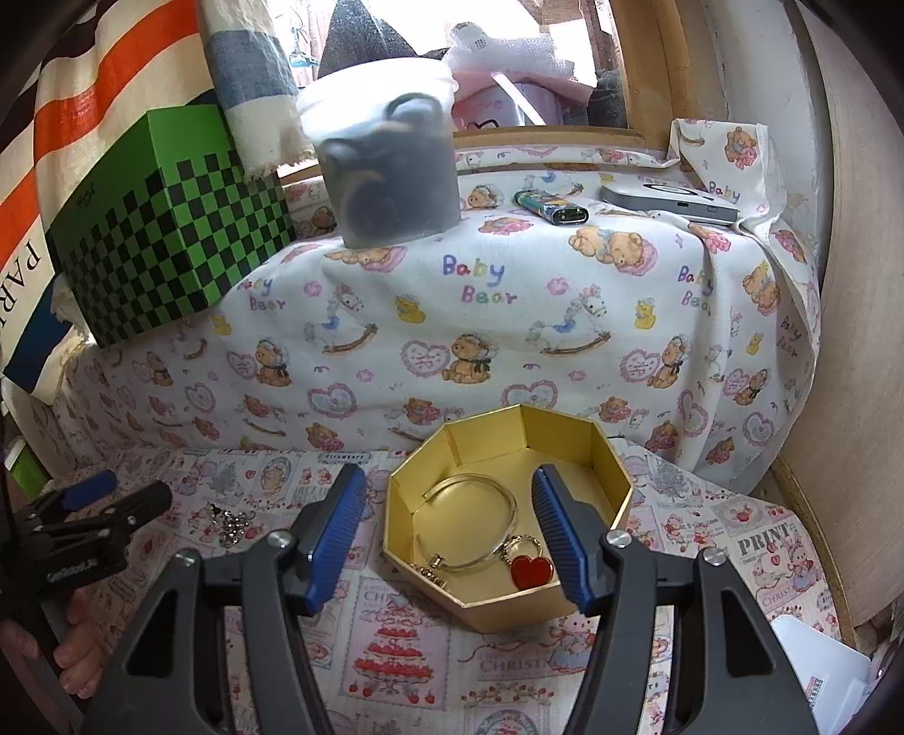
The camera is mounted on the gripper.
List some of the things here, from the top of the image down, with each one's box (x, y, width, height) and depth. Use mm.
- translucent plastic bucket: [299, 58, 161, 191]; 139 mm
- gray electronic device: [601, 174, 139, 51]; 179 mm
- colorful lighter: [514, 189, 75, 36]; 162 mm
- gold octagonal box: [384, 405, 249, 228]; 223 mm
- gold bangle bracelet: [416, 473, 101, 99]; 164 mm
- red heart charm: [510, 555, 44, 35]; 145 mm

